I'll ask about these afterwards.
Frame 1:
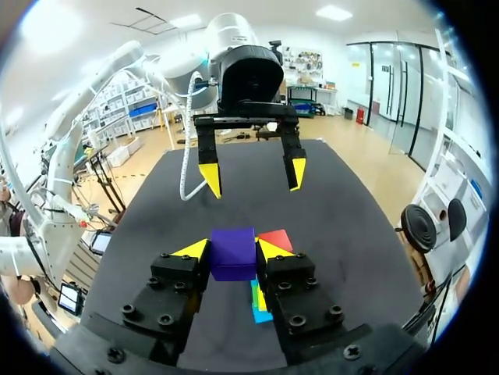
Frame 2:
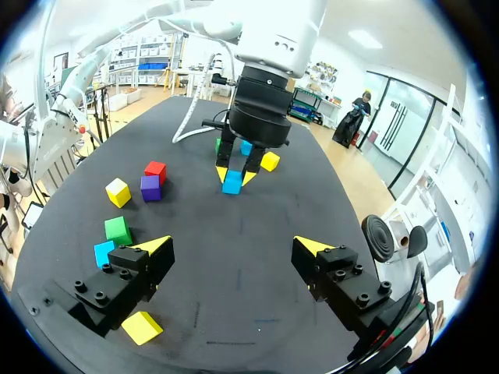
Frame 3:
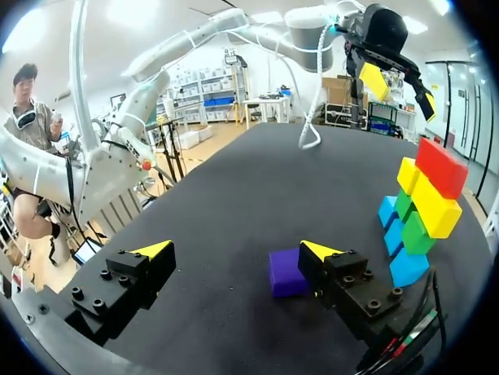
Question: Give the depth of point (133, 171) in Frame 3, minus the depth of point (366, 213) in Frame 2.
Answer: -117.0 cm

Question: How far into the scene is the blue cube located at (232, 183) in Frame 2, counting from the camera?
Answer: 28.7 cm

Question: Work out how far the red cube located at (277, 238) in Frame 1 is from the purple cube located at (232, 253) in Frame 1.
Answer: 8.1 cm

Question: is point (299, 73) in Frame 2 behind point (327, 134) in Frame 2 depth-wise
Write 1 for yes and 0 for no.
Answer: 0

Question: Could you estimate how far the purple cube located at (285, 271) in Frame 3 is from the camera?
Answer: 11.3 cm

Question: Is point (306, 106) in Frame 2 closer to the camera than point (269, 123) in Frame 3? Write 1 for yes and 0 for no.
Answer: 0

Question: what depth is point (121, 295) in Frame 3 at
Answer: 4.1 cm

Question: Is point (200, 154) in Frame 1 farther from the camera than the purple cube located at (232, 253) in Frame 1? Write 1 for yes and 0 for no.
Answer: 1

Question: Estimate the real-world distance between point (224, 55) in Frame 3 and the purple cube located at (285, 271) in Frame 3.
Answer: 459.3 cm

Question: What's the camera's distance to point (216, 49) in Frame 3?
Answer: 338.9 cm

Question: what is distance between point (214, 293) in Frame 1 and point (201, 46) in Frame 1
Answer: 43.9 cm

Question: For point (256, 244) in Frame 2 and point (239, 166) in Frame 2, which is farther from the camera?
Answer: point (239, 166) in Frame 2

